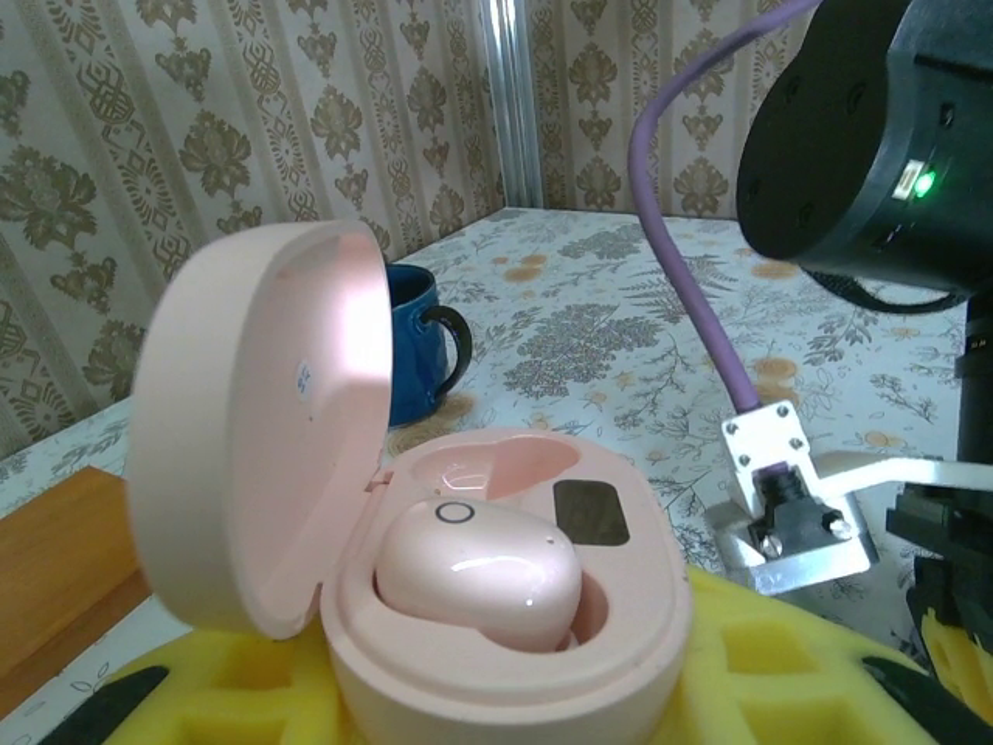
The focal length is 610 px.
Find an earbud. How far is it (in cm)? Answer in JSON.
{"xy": [491, 567], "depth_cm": 5.7}
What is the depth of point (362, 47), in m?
0.635
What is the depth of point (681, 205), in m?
0.767
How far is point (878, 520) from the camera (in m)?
0.282
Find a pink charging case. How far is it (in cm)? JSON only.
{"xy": [264, 497], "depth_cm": 6.3}
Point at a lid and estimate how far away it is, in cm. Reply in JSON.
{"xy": [259, 418], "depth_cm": 6.4}
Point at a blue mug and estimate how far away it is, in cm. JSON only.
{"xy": [422, 379], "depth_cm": 39.4}
